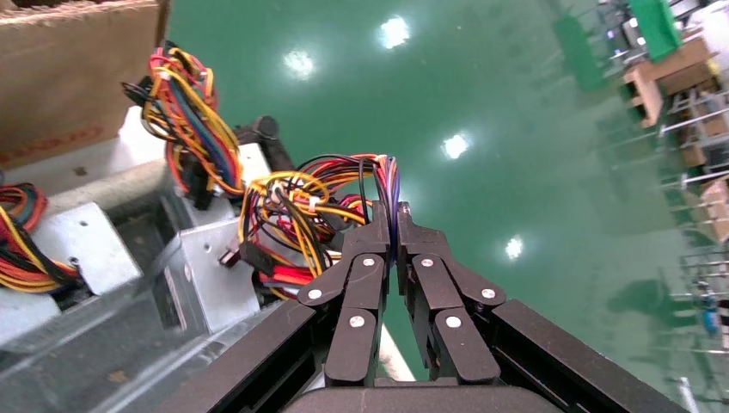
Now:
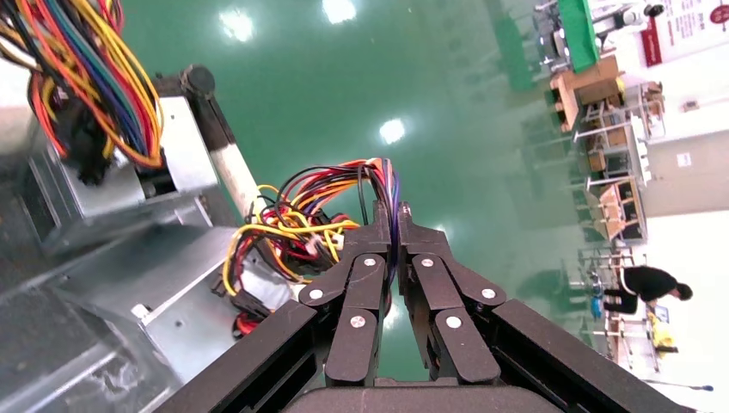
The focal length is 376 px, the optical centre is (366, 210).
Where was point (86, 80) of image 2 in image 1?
[199, 143]
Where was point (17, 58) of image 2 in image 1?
[160, 134]
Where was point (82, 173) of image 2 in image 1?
[196, 202]
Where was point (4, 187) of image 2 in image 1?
[143, 217]
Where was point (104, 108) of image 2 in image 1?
[210, 160]
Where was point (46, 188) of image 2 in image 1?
[173, 215]
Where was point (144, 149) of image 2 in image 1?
[233, 183]
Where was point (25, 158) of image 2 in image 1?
[158, 196]
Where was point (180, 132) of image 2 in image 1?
[254, 168]
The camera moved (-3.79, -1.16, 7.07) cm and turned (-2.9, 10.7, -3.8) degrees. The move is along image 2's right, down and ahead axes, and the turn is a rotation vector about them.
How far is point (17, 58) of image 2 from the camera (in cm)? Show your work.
In image 1: (160, 134)
Lens distortion: small
Corrected for the turn = (160, 134) rotated by (2.9, -10.7, 3.8) degrees = (61, 84)
Disparity in x = 61 - 17 = 44 px
Pixels from centre = 61 - 366 = -305 px
Depth = (focal length × move right - pixels from centre × move ahead) / disparity = (376 × (-3.79) - (-305) × 7.07) / 44 = (-1425.04 - (-2156.35)) / 44 = 731.31 / 44 = 16.6 cm
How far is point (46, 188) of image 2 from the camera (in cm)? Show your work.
In image 1: (173, 215)
Lens distortion: small
Corrected for the turn = (173, 215) rotated by (2.9, -10.7, 3.8) degrees = (74, 178)
Disparity in x = 74 - 46 = 28 px
Pixels from centre = 74 - 366 = -292 px
Depth = (focal length × move right - pixels from centre × move ahead) / disparity = (376 × (-3.79) - (-292) × 7.07) / 28 = (-1425.04 - (-2064.44)) / 28 = 639.4 / 28 = 22.8 cm
